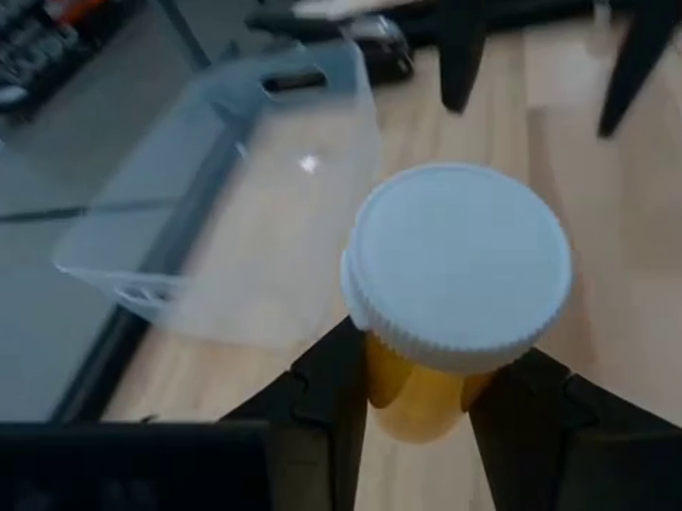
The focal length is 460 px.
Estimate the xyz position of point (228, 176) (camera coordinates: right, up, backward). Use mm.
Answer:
(-95, 67, -402)

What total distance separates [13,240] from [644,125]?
284.3 cm

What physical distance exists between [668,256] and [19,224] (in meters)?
2.967

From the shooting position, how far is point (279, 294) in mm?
298

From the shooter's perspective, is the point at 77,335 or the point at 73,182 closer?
the point at 77,335

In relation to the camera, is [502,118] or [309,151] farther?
[309,151]

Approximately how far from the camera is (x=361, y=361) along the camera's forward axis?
0.269 ft

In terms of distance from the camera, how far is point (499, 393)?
7.8cm

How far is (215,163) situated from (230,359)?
6.73 inches

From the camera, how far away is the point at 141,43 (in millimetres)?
3741

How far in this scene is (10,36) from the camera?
3.752m

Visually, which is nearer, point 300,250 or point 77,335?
point 300,250

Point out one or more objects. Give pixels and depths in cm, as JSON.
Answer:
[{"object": "orange medicine bottle", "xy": [459, 270], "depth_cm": 5.7}]

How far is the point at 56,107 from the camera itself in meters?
3.543

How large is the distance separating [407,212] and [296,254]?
0.257m

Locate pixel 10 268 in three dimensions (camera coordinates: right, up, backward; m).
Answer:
(-1.539, -0.064, -2.277)

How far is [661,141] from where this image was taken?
0.262 m

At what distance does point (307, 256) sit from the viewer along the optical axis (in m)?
0.310
